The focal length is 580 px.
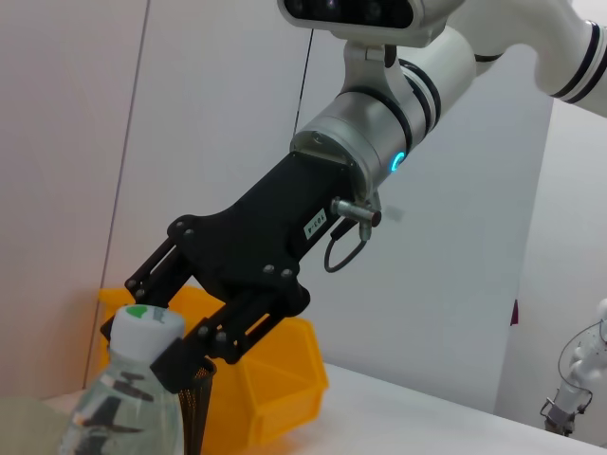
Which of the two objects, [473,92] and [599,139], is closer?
[473,92]

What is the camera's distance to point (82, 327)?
0.628 m

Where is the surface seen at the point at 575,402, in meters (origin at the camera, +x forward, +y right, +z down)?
(1.878, 0.894, 0.556)

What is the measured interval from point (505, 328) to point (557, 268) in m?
1.626

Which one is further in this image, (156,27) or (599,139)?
(599,139)

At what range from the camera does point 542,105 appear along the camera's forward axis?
0.872 metres

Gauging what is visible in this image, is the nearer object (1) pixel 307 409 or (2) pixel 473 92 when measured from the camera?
(1) pixel 307 409

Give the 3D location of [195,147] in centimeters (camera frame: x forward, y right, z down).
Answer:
(75.1, -13.1, -10.8)

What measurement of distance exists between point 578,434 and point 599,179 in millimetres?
994

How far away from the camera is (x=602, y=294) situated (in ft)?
7.444

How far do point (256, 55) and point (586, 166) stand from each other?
6.205 feet

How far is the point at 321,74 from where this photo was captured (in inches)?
39.23

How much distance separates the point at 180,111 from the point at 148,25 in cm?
10.9

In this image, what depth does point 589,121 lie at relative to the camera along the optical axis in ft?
7.602

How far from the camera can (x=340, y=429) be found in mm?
661

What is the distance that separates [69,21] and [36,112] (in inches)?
3.63

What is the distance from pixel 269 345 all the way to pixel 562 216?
6.640ft

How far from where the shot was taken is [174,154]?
712mm

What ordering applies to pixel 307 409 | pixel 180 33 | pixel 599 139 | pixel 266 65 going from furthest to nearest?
pixel 599 139 → pixel 266 65 → pixel 180 33 → pixel 307 409

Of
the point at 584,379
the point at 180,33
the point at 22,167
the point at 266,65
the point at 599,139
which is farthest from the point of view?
the point at 599,139

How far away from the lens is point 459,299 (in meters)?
0.899

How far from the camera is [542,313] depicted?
7.685 ft

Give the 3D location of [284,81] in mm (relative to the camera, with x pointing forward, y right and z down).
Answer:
(947, -21, -243)
